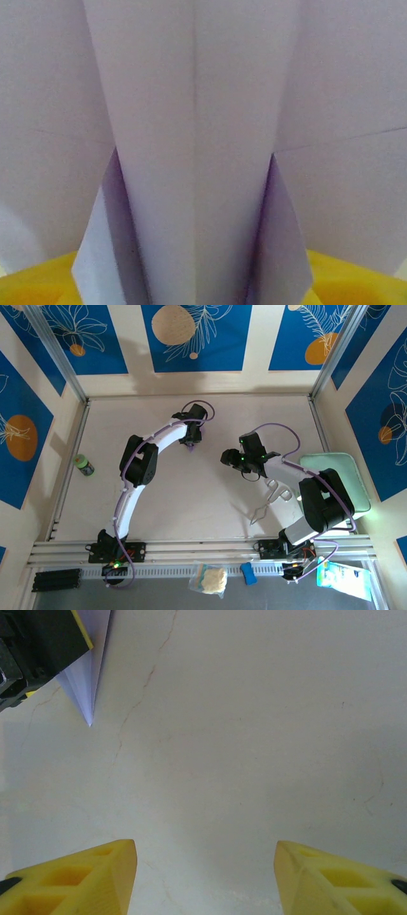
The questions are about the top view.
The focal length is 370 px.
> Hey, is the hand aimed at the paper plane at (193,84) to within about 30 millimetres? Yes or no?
No.
